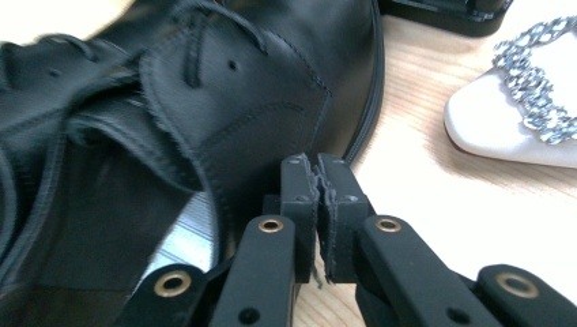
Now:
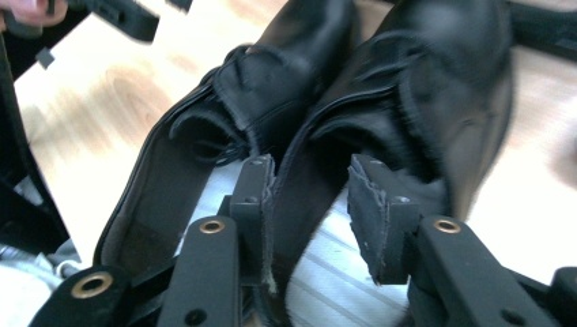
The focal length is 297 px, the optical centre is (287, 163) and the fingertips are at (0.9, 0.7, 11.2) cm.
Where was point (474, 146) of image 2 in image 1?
[302, 133]
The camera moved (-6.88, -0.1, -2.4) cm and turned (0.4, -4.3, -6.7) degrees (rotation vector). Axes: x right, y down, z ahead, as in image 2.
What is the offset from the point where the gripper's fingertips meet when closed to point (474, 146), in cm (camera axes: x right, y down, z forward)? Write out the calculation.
Same point in image 1: (302, 133)
Lens distortion: small
Without the rotation = (302, 133) rotated by (-0.4, 4.3, 6.7) degrees = (328, 138)
Parallax in x = 328 - 474 = -146 px
Pixels from centre = 328 - 287 = 41 px
Depth = (focal length · move right - pixels from centre · move ahead) / parallax = (297 · (-6.88) - 41 · (-2.4)) / (-146) = (-2043.36 - (-98.4)) / (-146) = -1944.96 / (-146) = 13.3 cm
Right of the camera = (x - centre x) · depth / focal length = (474 - 287) · 13.3 / 297 = 8.4 cm
Down from the camera = (y - centre y) · depth / focal length = (146 - 163) · 13.3 / 297 = -0.8 cm
From the fingertips = (right, down, depth) - fingertips = (8.4, -0.8, 13.3) - (0.9, 0.7, 11.2) = (7.5, -1.5, 2.1) cm
If I closed now, would that point be between the fingertips? no
